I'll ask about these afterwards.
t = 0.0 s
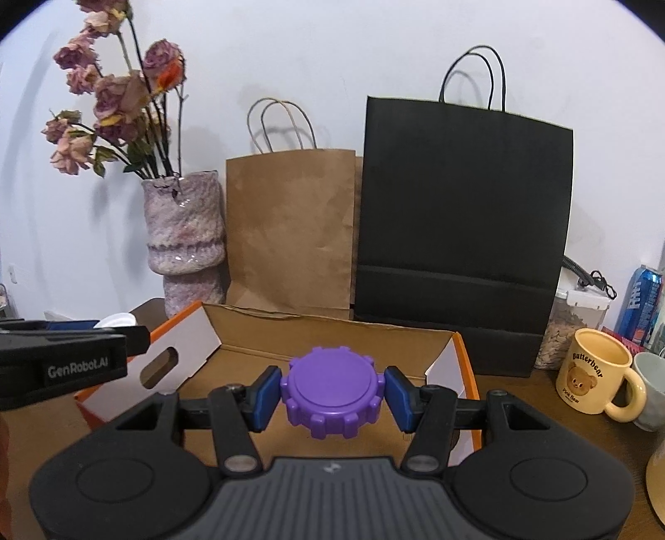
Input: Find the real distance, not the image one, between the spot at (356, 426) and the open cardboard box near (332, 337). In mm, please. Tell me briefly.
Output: Close to 242 mm.
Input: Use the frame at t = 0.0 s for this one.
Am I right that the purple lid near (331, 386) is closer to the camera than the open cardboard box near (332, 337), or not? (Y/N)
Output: Y
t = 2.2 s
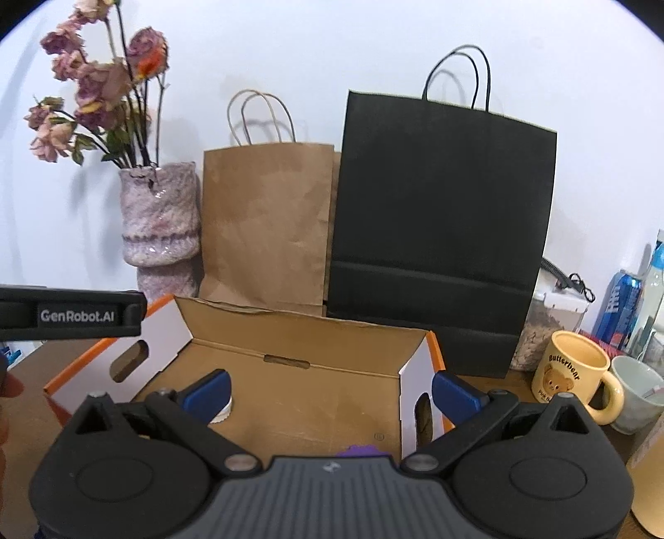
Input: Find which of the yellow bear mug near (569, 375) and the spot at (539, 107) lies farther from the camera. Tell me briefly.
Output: The spot at (539, 107) is further away.
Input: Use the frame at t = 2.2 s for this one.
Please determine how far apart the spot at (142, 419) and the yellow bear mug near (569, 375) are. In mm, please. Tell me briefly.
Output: They're about 396 mm apart.
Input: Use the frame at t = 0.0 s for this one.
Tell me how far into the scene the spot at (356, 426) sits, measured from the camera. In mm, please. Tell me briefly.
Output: Its depth is about 123 mm.
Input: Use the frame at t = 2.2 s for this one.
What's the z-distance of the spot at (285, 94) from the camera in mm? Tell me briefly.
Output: Close to 384 mm.
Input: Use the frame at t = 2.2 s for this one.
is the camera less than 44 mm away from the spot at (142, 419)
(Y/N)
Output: N
